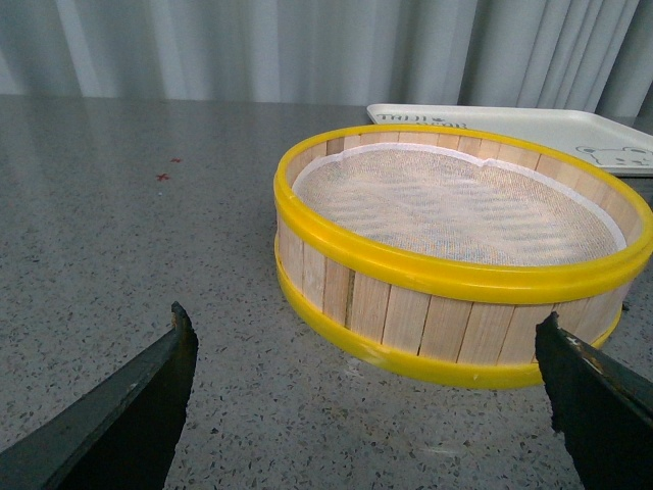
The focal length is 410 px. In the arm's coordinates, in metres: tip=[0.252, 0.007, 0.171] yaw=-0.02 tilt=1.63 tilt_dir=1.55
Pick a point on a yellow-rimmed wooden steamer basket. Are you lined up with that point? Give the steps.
Yellow-rimmed wooden steamer basket: pixel (424, 316)
Where the gripper would land if lowered vertically: below the picture
Error right in the picture ≈ 0.037 m
Error up in the picture ≈ 0.067 m
Picture right, in the arm's axes = (cos(yaw), sin(yaw)) = (cos(-0.02), sin(-0.02)) = (1.000, -0.020)
Picture up, in the arm's axes = (-sin(yaw), cos(yaw)) = (0.020, 1.000)
Move = error right × picture right + error up × picture up = 0.037 × (1.000, -0.020) + 0.067 × (0.020, 1.000) = (0.038, 0.066) m
Target = tip + move = (0.252, 0.007) + (0.038, 0.066) = (0.290, 0.073) m
Length of the move = √(0.038² + 0.066²) = 0.076 m
Lined up (within 0.02 m)? 0.076 ≥ 0.02, so no
